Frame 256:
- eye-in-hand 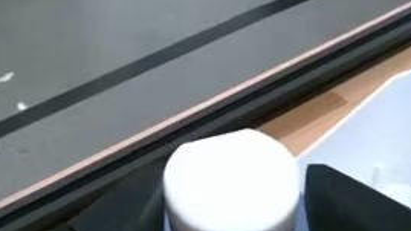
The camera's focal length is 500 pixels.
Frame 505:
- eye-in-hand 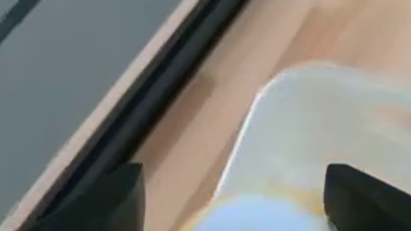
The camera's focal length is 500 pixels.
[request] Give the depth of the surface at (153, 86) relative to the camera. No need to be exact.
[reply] It's about 28cm away.
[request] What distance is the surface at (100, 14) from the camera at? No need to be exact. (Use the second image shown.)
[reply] Its depth is about 146cm.
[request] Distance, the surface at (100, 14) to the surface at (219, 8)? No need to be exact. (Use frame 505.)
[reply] 122cm
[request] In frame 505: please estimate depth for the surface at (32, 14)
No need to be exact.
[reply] About 150cm from the camera.
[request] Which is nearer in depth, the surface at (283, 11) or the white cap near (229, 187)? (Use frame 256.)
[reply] The white cap near (229, 187) is nearer.
